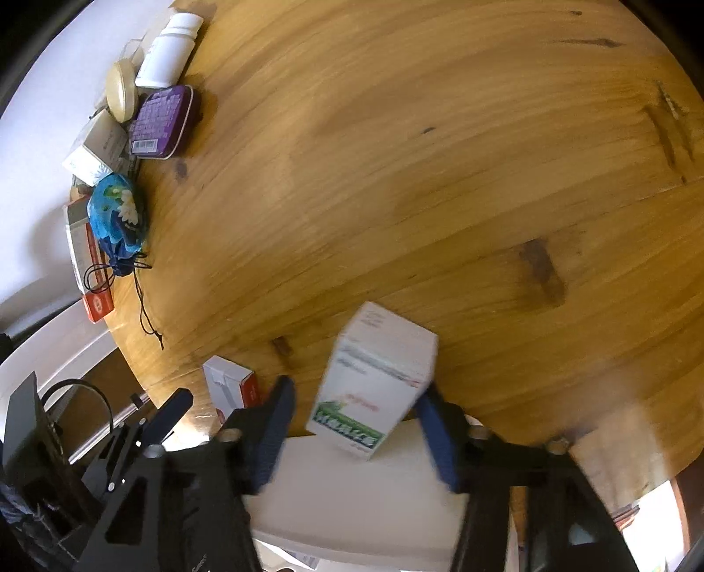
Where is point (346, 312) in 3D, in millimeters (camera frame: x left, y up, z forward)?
(4, -6, 137)

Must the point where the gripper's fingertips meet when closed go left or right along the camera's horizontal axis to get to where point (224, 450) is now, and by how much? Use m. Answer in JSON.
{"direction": "left", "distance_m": 0.042}

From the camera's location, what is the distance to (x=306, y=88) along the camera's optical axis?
9.7cm

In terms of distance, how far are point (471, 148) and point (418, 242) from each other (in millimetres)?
49

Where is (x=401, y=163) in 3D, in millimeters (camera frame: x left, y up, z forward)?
(-20, 58, 102)

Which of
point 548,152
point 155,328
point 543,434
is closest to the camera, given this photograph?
point 548,152

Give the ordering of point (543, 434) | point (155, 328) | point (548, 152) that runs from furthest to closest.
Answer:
1. point (155, 328)
2. point (543, 434)
3. point (548, 152)

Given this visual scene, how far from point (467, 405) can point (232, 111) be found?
0.708 ft

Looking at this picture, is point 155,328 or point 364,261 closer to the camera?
point 364,261

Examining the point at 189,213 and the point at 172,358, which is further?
the point at 172,358

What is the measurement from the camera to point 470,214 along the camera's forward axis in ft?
0.348

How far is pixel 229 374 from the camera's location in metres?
0.167

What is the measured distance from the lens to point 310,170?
11.4 cm

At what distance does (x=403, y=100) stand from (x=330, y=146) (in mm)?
39

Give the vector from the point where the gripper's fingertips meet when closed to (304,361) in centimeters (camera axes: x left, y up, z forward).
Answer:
(3.1, 0.0, 2.8)

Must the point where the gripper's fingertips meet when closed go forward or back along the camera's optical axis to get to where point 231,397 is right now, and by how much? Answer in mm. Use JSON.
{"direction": "forward", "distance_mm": 41}

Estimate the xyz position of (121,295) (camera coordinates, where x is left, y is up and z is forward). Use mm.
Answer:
(257, 5, 216)

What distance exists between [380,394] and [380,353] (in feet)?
0.056

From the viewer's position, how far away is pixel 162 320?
195 millimetres

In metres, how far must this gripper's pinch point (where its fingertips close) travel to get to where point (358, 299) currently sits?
0.037

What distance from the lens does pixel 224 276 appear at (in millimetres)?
152

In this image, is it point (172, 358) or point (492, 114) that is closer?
point (492, 114)

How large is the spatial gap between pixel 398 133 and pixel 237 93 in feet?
0.305

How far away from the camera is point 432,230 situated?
112mm

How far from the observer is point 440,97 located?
0.087 m

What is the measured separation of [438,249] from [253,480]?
114 millimetres

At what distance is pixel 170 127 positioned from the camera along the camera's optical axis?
0.357 ft
